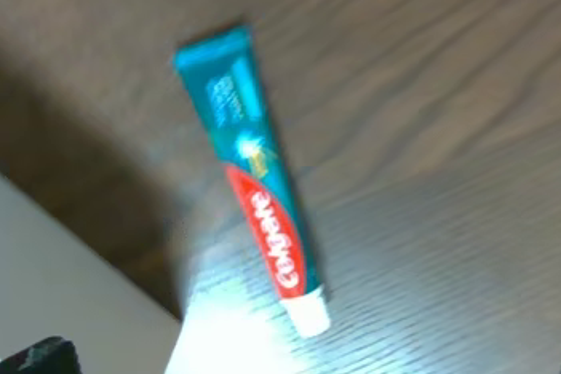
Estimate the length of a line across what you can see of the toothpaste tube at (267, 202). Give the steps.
True size: about 14.7 cm
Endpoints: (208, 39), (316, 333)
Size in pixels = sqrt((316 - 208)^2 + (333 - 39)^2) = 313 px
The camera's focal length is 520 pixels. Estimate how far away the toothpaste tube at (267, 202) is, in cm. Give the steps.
Distance from the camera = focal length * true size / size in pixels = 520 * 14.7 / 313 = 24.4 cm
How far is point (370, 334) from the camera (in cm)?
27.6
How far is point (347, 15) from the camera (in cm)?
23.2
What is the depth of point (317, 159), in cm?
24.9
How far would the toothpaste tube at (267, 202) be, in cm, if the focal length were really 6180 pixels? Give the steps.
Distance from the camera = focal length * true size / size in pixels = 6180 * 14.7 / 313 = 290.2 cm
